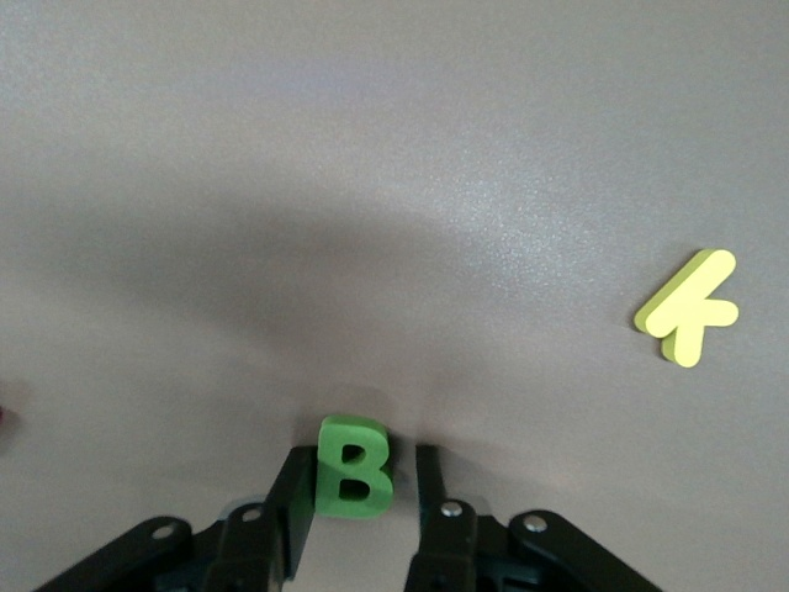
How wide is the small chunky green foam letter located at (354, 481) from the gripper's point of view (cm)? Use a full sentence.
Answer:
The width of the small chunky green foam letter located at (354, 481) is 2.1 centimetres.
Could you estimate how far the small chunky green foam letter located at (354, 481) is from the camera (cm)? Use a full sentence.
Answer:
The z-distance from the camera to the small chunky green foam letter located at (354, 481) is 15.3 centimetres.
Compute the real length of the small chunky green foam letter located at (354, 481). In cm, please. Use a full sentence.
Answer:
Physically, the small chunky green foam letter located at (354, 481) is about 3.2 centimetres in length.
